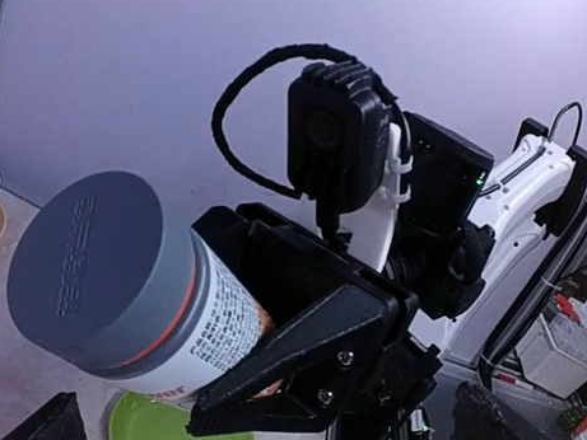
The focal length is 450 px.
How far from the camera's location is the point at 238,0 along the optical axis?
56.1cm

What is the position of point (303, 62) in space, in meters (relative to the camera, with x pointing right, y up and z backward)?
(0.015, 0.212, -0.585)

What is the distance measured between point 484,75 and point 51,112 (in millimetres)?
674

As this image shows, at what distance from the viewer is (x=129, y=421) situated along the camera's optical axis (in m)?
0.399

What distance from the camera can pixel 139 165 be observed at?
26.61 inches

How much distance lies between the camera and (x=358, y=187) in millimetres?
166

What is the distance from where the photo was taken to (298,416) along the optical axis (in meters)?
0.163

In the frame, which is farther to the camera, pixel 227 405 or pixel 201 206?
pixel 201 206

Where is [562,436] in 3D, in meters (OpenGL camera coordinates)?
(0.482, -0.390, -0.643)

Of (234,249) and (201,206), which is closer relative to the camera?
(234,249)

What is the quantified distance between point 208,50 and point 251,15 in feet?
0.259

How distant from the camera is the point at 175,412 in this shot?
0.435 m

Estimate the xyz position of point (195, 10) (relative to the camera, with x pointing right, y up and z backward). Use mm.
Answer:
(-135, 293, -573)

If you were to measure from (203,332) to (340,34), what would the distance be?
0.538 meters

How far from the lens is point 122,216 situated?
0.103m

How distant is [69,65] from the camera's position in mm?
621

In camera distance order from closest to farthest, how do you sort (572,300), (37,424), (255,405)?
(37,424)
(255,405)
(572,300)

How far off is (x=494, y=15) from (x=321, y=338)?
564 mm

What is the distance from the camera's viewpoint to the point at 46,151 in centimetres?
68.5

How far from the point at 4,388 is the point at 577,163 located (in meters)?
0.617

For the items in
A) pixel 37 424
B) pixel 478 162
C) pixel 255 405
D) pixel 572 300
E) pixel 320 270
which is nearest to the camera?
pixel 37 424

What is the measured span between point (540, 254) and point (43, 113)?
85.2 cm
